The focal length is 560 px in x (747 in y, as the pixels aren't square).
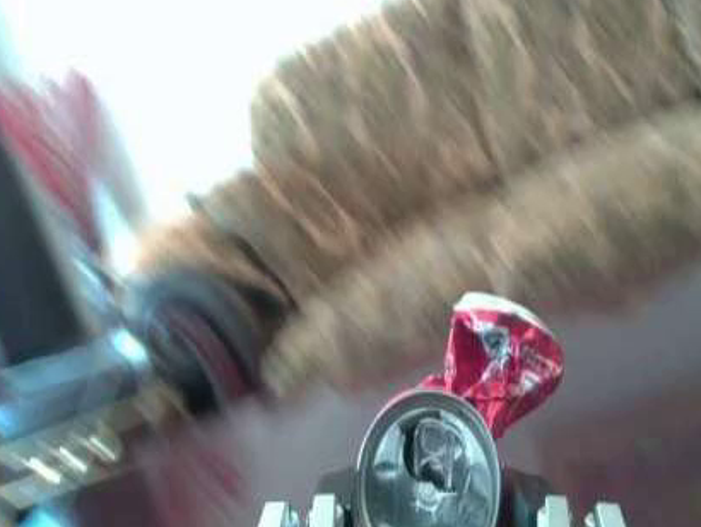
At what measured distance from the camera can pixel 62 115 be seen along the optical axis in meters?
2.264

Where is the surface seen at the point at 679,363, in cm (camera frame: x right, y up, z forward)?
(27.5, -6.2, 43.8)

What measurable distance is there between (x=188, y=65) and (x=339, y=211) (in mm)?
947

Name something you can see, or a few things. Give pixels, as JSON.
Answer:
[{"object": "crushed red can", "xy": [469, 423]}]

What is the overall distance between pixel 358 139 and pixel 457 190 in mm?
321

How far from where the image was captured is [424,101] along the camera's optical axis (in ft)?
5.332

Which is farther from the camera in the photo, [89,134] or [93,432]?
[89,134]

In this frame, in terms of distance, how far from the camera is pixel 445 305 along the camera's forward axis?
1077 millimetres

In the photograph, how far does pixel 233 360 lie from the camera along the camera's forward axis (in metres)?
1.300

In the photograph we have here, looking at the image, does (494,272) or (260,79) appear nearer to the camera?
(494,272)

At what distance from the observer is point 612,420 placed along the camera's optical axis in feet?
1.372

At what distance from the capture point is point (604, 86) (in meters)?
1.454

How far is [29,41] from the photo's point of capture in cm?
233.0

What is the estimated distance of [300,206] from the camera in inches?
57.24

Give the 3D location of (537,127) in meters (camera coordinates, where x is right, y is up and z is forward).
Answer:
(0.520, 0.281, 1.519)

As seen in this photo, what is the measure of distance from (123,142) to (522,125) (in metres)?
1.576

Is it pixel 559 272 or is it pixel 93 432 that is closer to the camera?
pixel 559 272

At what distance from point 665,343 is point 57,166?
225.3 cm
